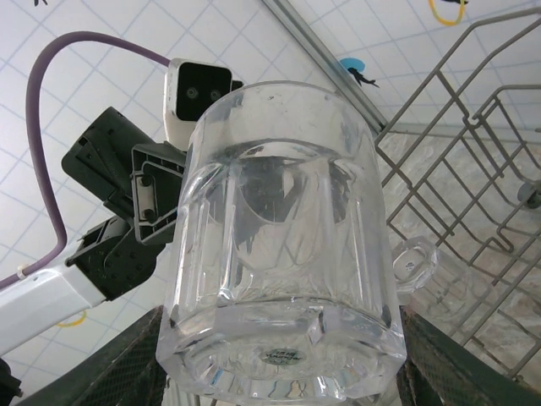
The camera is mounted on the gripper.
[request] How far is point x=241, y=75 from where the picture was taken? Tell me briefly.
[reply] Depth: 68.2 cm.
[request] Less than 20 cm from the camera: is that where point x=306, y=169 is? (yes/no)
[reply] Yes
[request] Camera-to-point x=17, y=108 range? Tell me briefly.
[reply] 56.1 cm.
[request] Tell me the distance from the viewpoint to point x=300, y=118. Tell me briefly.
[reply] Roughly 10.7 cm.
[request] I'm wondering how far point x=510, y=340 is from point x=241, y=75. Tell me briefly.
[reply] Roughly 61.6 cm in a straight line.
